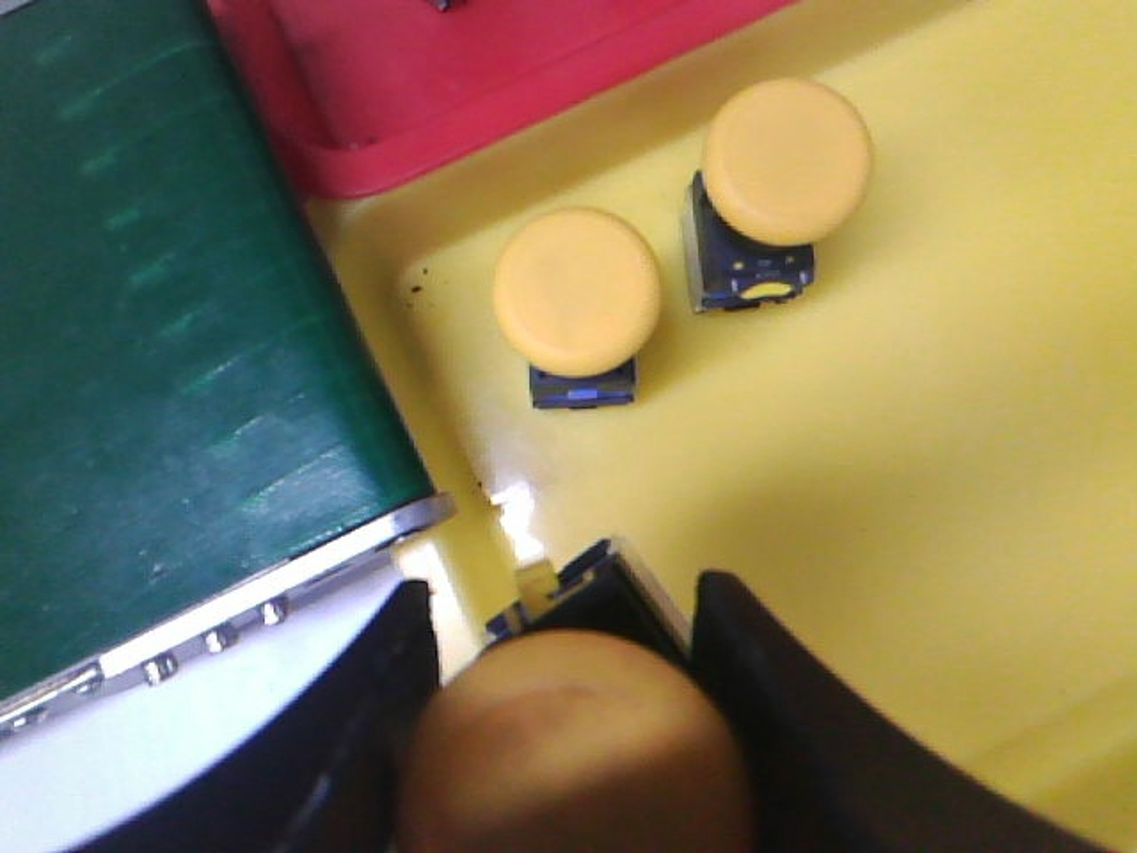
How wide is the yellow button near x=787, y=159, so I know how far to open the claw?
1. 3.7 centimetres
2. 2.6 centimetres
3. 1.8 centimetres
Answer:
1.
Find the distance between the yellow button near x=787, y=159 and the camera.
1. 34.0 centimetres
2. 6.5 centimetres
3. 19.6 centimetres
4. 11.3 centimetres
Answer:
3.
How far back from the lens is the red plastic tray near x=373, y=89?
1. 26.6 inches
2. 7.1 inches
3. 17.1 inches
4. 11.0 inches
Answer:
4.
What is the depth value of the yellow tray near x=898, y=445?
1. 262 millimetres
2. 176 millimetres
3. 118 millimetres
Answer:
1.
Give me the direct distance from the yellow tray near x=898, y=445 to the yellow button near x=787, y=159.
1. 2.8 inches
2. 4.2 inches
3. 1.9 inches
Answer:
2.
